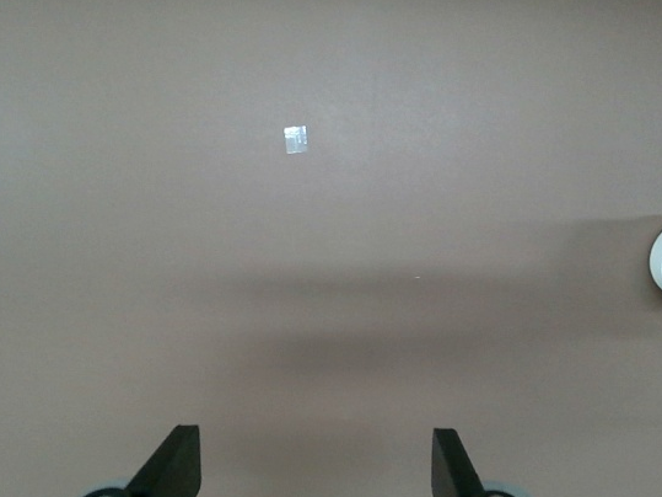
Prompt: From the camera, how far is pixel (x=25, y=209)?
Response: 591 mm

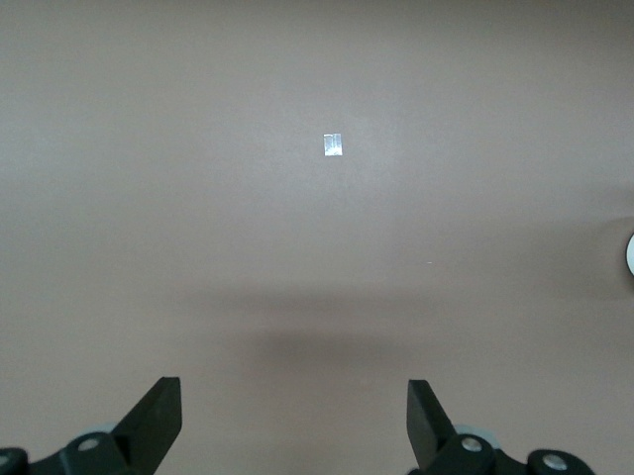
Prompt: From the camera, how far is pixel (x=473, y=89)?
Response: 521 mm

